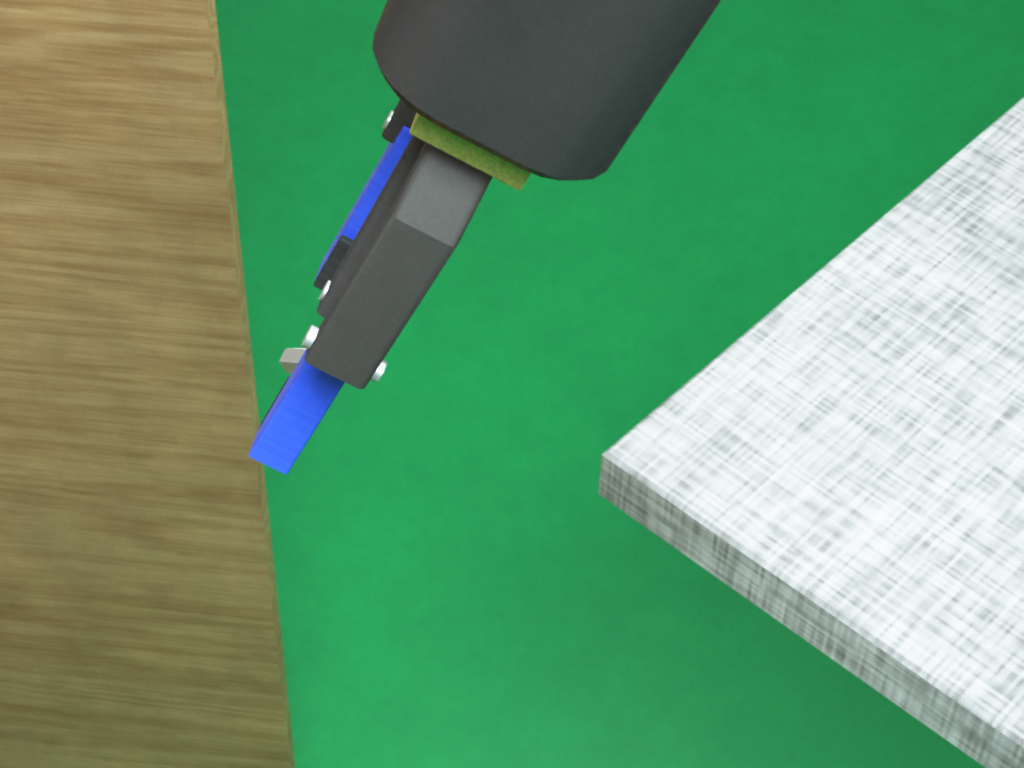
**Distance of the point at (660, 102) from the lens, in centimetres?**
From the lens, the point at (660, 102) is about 209 centimeters away.

**Distance of the point at (323, 291) from the lens, in centimetres?**
From the lens, the point at (323, 291) is about 41 centimeters away.

**Distance of the point at (699, 17) from the lens, in centimetres?**
From the lens, the point at (699, 17) is about 34 centimeters away.

